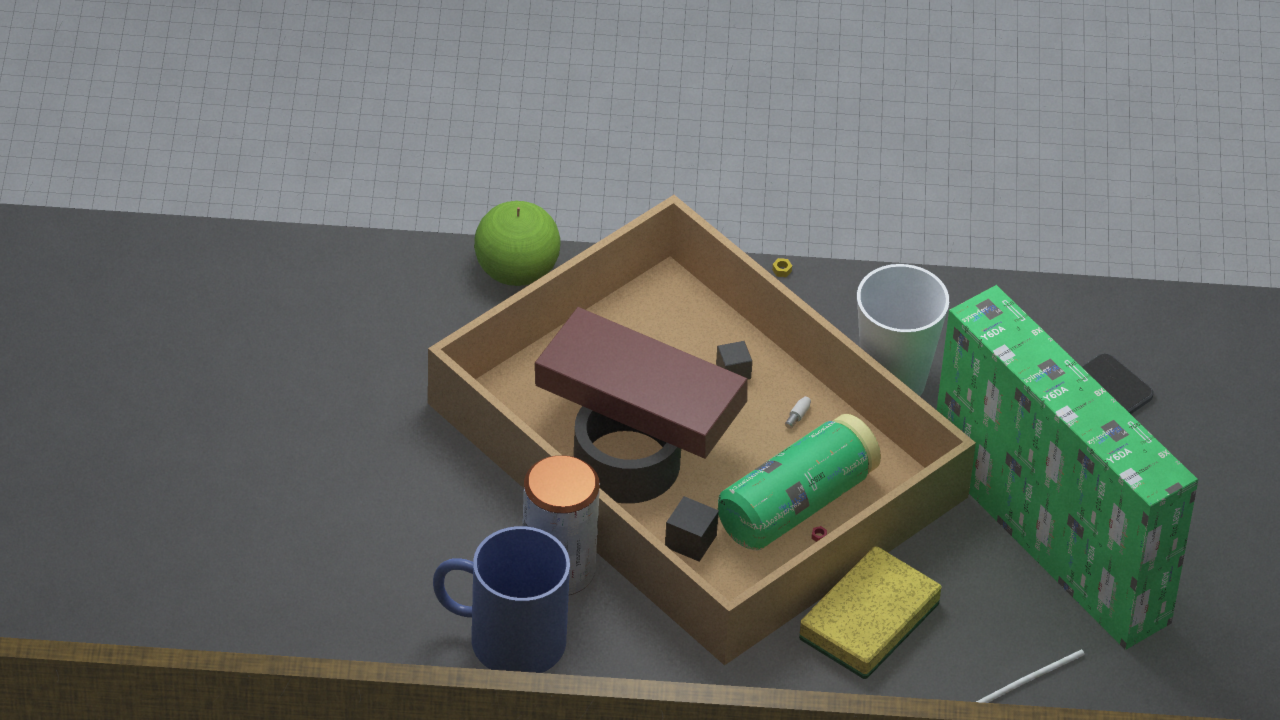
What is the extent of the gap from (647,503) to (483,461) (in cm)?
15.6

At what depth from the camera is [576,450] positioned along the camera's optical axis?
4556 mm

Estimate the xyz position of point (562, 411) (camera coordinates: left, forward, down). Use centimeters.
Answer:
(7.1, 462.9, 4.7)

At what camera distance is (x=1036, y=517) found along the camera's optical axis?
4500mm

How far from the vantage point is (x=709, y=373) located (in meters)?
4.550

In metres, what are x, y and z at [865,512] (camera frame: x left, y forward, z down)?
(-0.198, 4.468, 0.134)

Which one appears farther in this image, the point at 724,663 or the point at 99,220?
the point at 99,220

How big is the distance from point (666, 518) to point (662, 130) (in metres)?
1.362

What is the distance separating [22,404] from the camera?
15.133ft

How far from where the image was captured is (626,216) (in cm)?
575.5

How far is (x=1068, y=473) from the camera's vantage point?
173.95 inches

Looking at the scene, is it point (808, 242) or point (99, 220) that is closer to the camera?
point (99, 220)

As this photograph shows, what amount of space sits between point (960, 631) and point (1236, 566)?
264 mm

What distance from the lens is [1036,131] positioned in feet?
19.264

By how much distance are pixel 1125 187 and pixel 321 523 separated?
157.3cm

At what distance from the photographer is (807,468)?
4.514m

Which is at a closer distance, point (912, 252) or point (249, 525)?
point (249, 525)

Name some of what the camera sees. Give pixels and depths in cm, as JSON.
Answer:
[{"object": "jar", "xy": [798, 482], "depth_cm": 450.6}, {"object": "can", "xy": [566, 511], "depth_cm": 439.7}]
